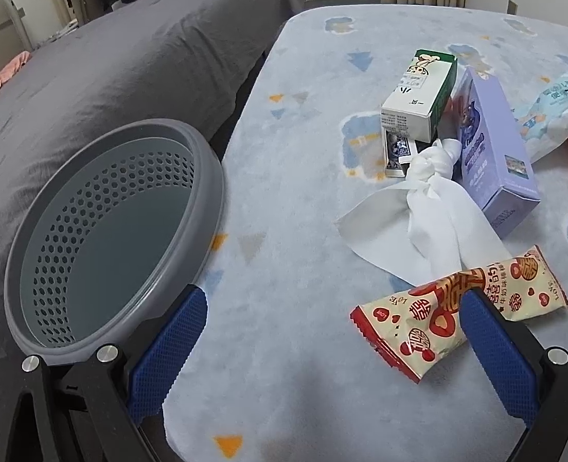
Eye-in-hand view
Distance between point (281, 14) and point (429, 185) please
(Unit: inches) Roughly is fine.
46 inches.
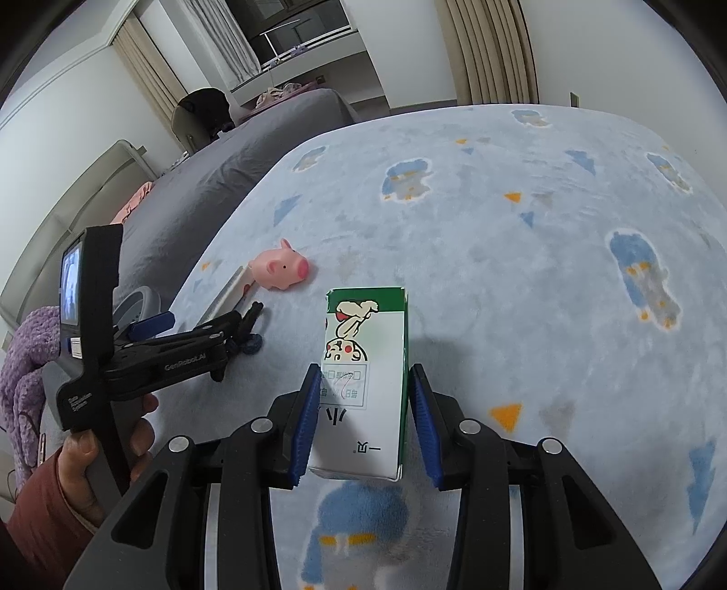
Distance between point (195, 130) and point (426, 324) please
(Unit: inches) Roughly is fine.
91 inches.
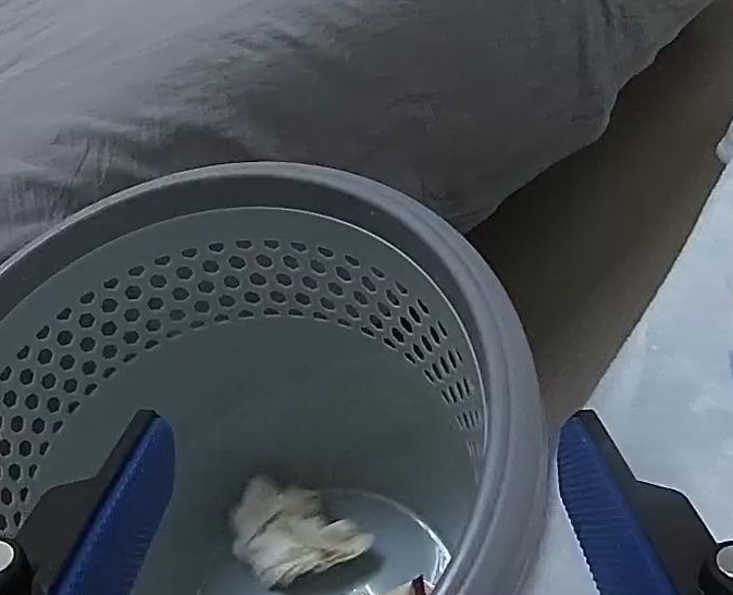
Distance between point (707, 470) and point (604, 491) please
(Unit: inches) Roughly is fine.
4 inches.
